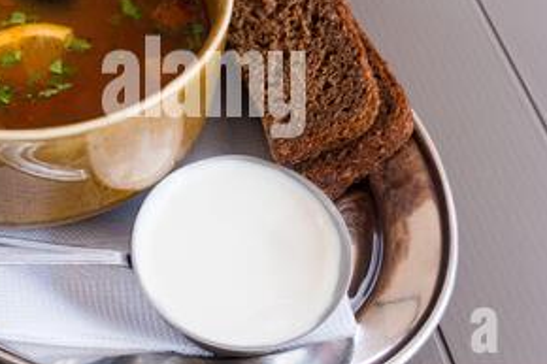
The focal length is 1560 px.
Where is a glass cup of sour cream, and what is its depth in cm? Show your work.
Location: (240, 253)
Edge pixels: (136, 225), (346, 283)
Span in pixels = sqrt((346 - 136)^2 + (283 - 225)^2) = 218 px
Actual span ≈ 6.6 cm
Depth = focal length * actual span / span in pixels = 1560 * 6.6 / 218 = 47.2 cm
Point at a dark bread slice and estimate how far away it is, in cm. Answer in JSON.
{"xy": [295, 8], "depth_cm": 54.3}
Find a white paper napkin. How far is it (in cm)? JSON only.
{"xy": [97, 289], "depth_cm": 47.0}
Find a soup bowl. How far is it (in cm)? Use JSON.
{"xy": [14, 153], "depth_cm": 43.7}
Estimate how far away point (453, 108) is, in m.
0.57
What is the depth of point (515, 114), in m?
0.57
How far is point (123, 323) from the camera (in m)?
0.47
